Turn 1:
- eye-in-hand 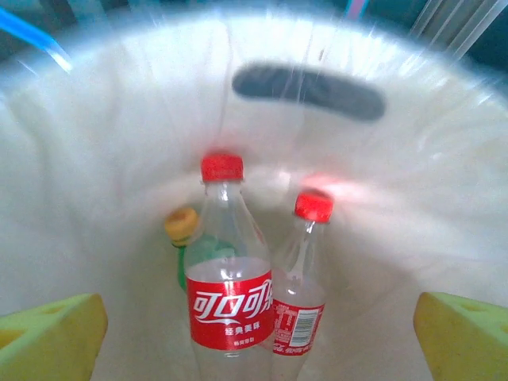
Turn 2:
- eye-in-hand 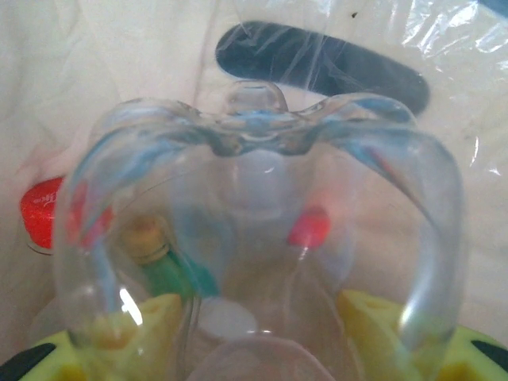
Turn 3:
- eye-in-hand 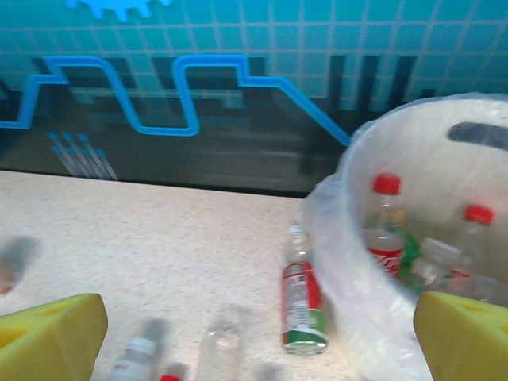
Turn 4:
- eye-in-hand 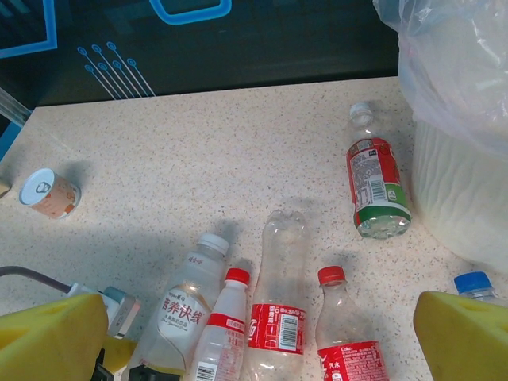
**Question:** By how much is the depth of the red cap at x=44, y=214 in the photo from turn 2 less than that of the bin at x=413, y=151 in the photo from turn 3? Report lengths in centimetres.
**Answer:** 24.4 centimetres

